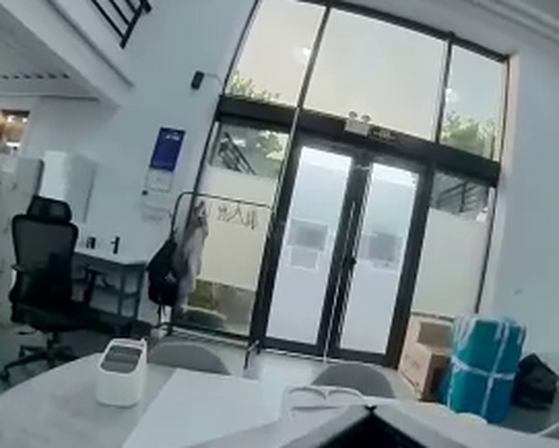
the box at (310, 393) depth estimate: 0.67 metres
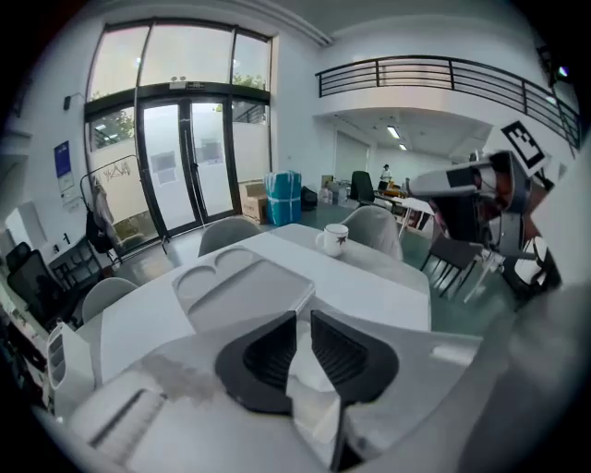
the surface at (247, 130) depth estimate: 2.17 metres
